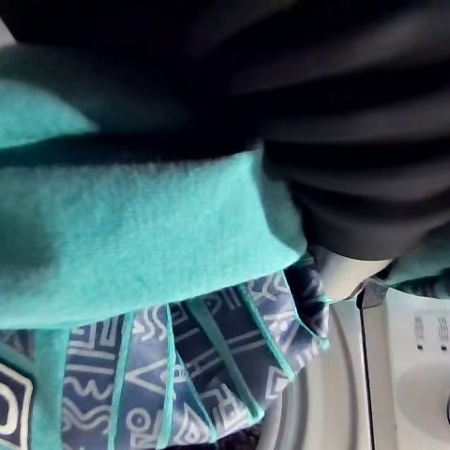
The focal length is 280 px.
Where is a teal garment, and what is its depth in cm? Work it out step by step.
Position in the image: (45, 224)
Opposite edges: (106, 62), (106, 316)
Size in the image = 316 − 62 = 254 px
True size ≈ 6.2 cm
Distance from the camera = focal length × true size ÷ size in the image = 280 × 6.2 ÷ 254 = 6.8 cm
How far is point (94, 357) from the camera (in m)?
0.077
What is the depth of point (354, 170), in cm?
6.6
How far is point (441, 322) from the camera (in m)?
0.284
